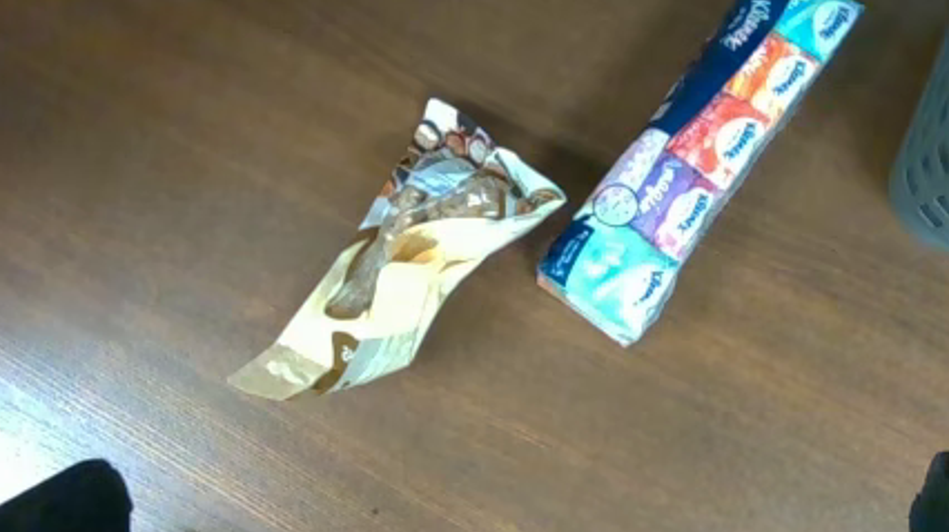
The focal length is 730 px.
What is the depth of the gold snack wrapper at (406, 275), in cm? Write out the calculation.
Real size ≈ 17.8 cm
Edge pixels: (323, 392), (500, 146)
Apparent size = √((500 − 323)² + (392 − 146)²) = 303 px
Depth = focal length × real size ÷ apparent size = 730 × 17.8 ÷ 303 = 42.9 cm
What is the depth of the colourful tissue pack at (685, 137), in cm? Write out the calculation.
Real size ≈ 6.6 cm
Edge pixels: (652, 115), (743, 176)
Apparent size = √((743 − 652)² + (176 − 115)²) = 110 px
Depth = focal length × real size ÷ apparent size = 730 × 6.6 ÷ 110 = 43.8 cm
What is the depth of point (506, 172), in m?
0.438
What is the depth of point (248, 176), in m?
0.484
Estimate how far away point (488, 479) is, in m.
0.449
